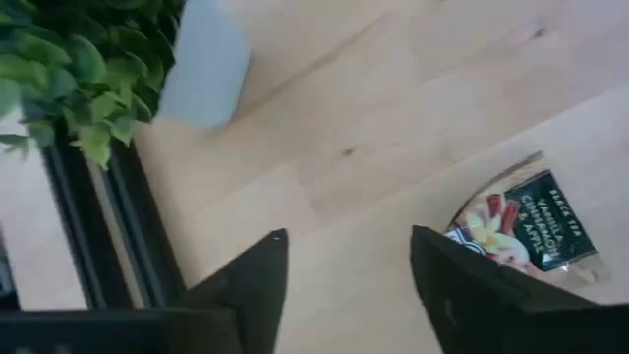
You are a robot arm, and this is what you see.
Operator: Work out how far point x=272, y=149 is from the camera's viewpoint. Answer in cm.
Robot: About 19.7cm.
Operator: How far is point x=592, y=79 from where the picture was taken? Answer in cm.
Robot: About 14.1cm.
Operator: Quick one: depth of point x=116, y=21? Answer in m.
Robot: About 0.113m.
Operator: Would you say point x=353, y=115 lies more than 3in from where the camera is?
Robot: Yes.
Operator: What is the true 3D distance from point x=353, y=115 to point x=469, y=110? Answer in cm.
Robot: About 6.0cm.
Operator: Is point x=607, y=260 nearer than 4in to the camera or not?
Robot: No.
